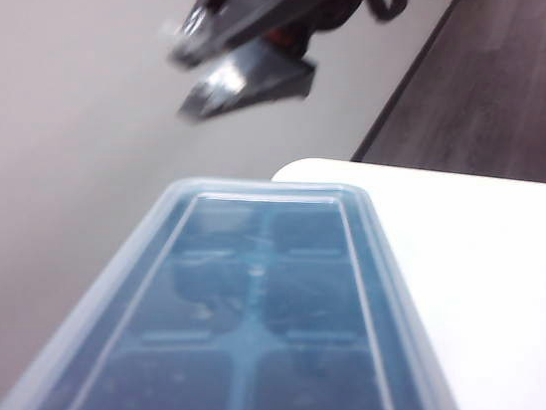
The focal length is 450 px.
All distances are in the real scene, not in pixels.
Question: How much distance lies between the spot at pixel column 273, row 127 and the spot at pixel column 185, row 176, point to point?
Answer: 34.3 centimeters.

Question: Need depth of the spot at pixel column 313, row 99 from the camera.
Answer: 137.0 centimeters.

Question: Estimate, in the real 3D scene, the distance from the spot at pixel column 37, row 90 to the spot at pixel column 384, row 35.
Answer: 140.5 centimeters.

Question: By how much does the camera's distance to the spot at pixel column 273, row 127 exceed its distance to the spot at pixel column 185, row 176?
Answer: 24.5 centimeters.

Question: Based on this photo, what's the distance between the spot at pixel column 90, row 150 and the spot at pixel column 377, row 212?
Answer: 50.4 centimeters.

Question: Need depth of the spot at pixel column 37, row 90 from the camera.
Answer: 68.5 centimeters.

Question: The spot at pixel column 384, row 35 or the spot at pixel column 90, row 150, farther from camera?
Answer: The spot at pixel column 384, row 35.

